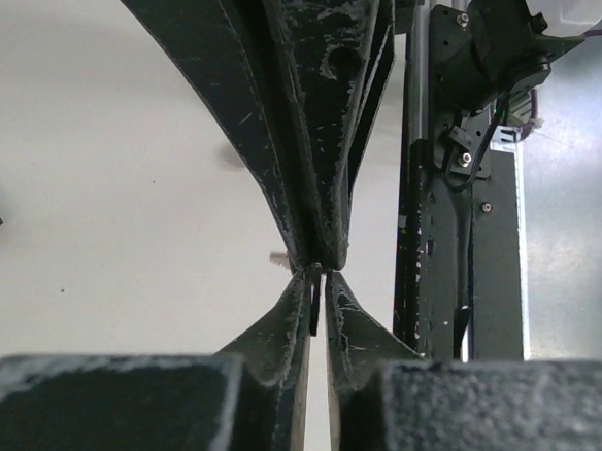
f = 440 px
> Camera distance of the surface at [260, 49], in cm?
Around 9.7 centimeters.
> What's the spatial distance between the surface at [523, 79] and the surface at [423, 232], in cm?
Around 16.0 centimeters.
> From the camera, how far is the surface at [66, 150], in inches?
Around 14.3 inches.
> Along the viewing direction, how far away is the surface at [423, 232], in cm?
Around 42.8 centimeters.
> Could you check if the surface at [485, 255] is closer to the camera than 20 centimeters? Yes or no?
No.
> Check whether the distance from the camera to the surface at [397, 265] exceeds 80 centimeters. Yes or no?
No.
